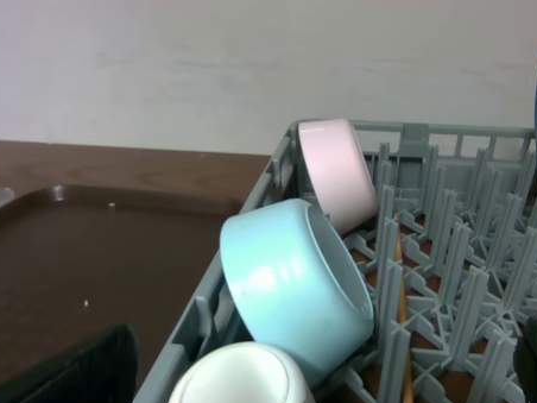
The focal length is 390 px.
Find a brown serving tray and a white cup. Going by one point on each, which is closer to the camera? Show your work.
Brown serving tray: pixel (84, 257), depth: about 39.3 cm
White cup: pixel (244, 390), depth: about 16.0 cm
Depths: 16.0 < 39.3
Answer: white cup
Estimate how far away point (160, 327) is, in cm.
31.5
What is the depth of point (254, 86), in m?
0.576
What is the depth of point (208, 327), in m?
0.211
